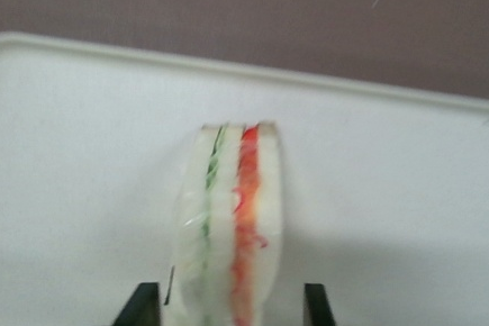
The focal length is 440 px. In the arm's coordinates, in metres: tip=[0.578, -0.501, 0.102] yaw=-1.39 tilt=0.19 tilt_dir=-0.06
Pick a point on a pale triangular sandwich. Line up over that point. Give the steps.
Pale triangular sandwich: pixel (224, 264)
Going straight down, the gripper lands at: (235, 278)
Offset right in the image ≈ -0.005 m
Offset up in the image ≈ 0.007 m
Image right, in the arm's axes = (cos(yaw), sin(yaw)) = (cos(-1.39), sin(-1.39)) = (0.180, -0.984)
Image up, in the arm's axes = (-sin(yaw), cos(yaw)) = (0.984, 0.180)
Move = offset right × image right + offset up × image up = -0.005 × (0.180, -0.984) + 0.007 × (0.984, 0.180) = (0.006, 0.006) m
Goal = tip + move = (0.578, -0.501) + (0.006, 0.006) = (0.584, -0.495) m
Distance to move = √(0.006² + 0.006²) = 0.008 m
Lined up before the move (within 0.02 m)? 0.008 < 0.02, so yes
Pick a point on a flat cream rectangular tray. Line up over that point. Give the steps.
Flat cream rectangular tray: pixel (432, 225)
Going straight down, the gripper lands at: (235, 278)
Offset right in the image ≈ 0.119 m
Offset up in the image ≈ 0.014 m
Image right, in the arm's axes = (cos(yaw), sin(yaw)) = (cos(-1.39), sin(-1.39)) = (0.180, -0.984)
Image up, in the arm's axes = (-sin(yaw), cos(yaw)) = (0.984, 0.180)
Move = offset right × image right + offset up × image up = 0.119 × (0.180, -0.984) + 0.014 × (0.984, 0.180) = (0.035, -0.115) m
Goal = tip + move = (0.578, -0.501) + (0.035, -0.115) = (0.613, -0.616) m
Distance to move = √(0.035² + (-0.115)²) = 0.120 m
Lined up before the move (within 0.02 m)? 0.120 ≥ 0.02, so no
